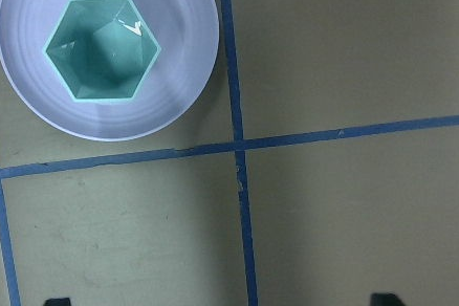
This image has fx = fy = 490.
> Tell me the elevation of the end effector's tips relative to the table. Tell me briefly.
I'd estimate 32.4 centimeters.
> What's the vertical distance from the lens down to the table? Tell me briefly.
It's 47.4 centimeters up.
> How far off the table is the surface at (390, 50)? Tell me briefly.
It's 0.0 centimeters up.
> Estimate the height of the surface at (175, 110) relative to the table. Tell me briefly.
Its height is 2.3 centimeters.
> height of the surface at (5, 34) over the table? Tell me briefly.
Its height is 1.9 centimeters.
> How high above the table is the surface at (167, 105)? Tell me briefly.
Its height is 1.5 centimeters.
